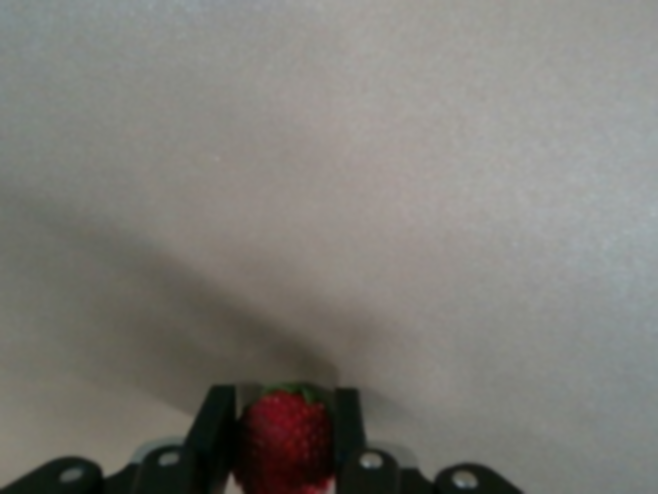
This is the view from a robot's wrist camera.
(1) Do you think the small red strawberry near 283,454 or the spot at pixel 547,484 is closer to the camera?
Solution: small red strawberry near 283,454
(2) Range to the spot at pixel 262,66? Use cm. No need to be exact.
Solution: 14
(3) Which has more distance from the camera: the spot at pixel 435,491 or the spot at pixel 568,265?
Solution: spot at pixel 568,265
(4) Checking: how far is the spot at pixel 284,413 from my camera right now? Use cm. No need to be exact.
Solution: 14
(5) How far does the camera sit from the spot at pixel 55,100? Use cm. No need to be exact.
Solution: 14
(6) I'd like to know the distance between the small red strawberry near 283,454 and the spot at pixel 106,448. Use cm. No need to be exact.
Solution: 7
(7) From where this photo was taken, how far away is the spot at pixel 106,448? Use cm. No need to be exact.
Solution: 17
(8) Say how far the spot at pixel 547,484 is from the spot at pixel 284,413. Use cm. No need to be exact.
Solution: 8
